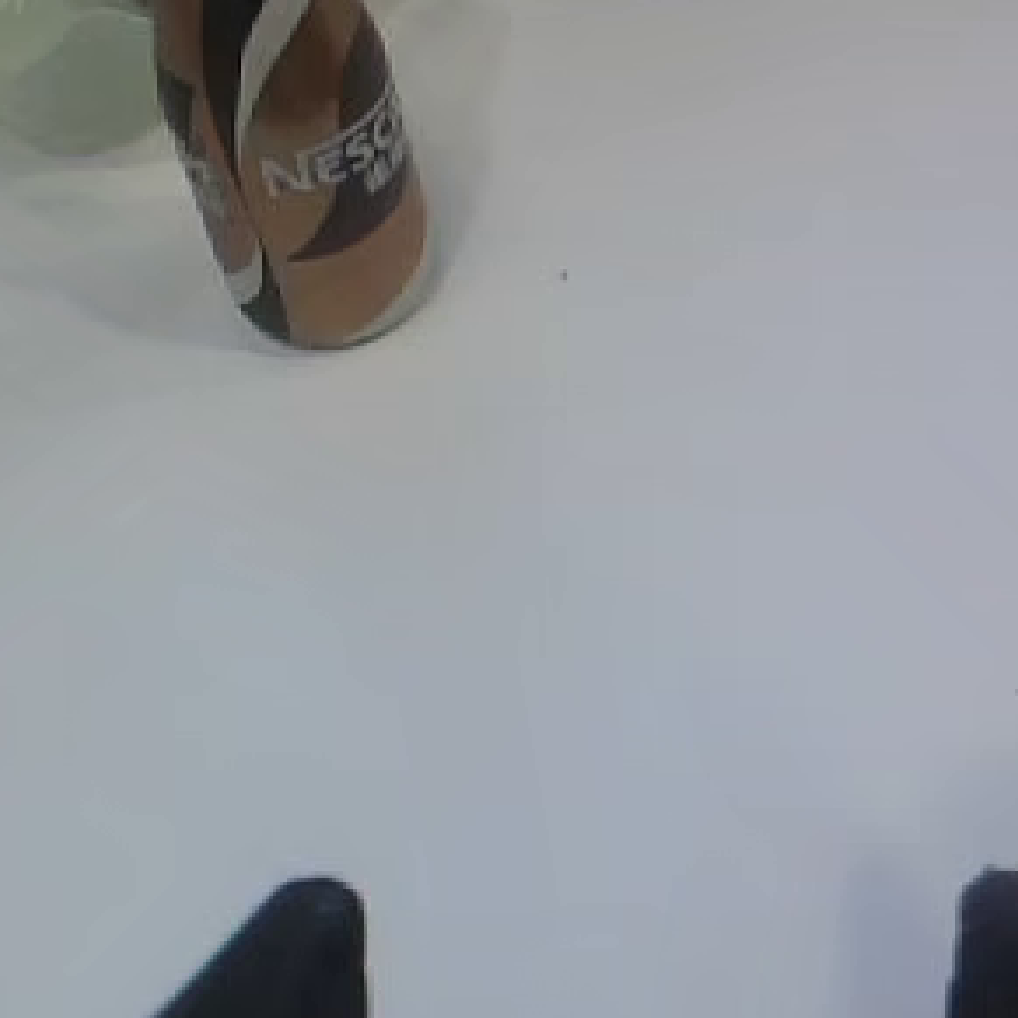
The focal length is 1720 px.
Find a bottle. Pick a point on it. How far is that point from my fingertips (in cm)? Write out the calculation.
Where the fingertips would meet: at (657, 997), depth ≈ 12.0 cm
Bottle: at (278, 92), depth ≈ 40.8 cm
Forward = object depth - fingertip depth = 40.8 - 12.0 = 28.8 cm
Right of the fingertips ≈ -8.4 cm
Down from the fingertips ≈ -13.8 cm
Straight-line distance = sqrt(forward^2 + right^2 + down^2) = sqrt(28.8^2 + (-8.4)^2 + (-13.8)^2) = 33.0 cm
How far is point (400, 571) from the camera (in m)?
0.427
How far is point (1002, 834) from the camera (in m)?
0.372
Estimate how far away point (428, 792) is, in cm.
38.9
